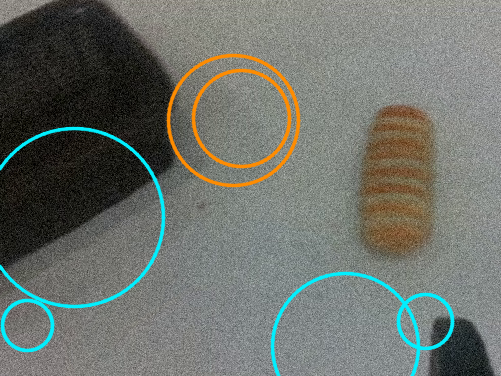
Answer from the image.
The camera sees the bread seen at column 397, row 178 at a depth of five hundred nineteen millimetres.
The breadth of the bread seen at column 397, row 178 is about sixty-three millimetres.
